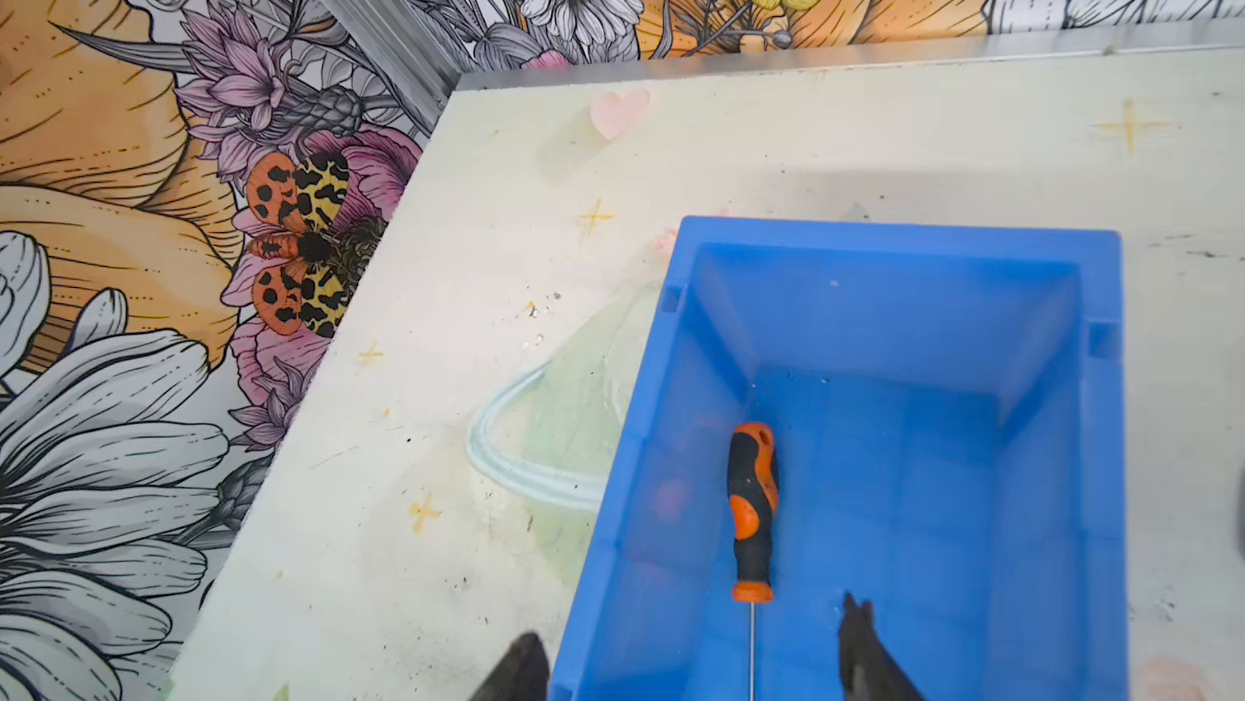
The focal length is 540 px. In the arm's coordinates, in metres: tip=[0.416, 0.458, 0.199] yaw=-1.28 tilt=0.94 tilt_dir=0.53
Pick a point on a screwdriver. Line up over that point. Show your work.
Screwdriver: at (752, 509)
Spot straight below the gripper: (812, 626)
Error right in the image ≈ -0.021 m
Error up in the image ≈ 0.047 m
Image right, in the arm's axes = (cos(yaw), sin(yaw)) = (cos(-1.28), sin(-1.28)) = (0.287, -0.958)
Image up, in the arm's axes = (-sin(yaw), cos(yaw)) = (0.958, 0.287)
Move = error right × image right + error up × image up = -0.021 × (0.287, -0.958) + 0.047 × (0.958, 0.287) = (0.039, 0.034) m
Target = tip + move = (0.416, 0.458) + (0.039, 0.034) = (0.455, 0.492) m
Length of the move = √(0.039² + 0.034²) = 0.052 m
Lined up already (within 0.02 m)? 0.052 ≥ 0.02, so no
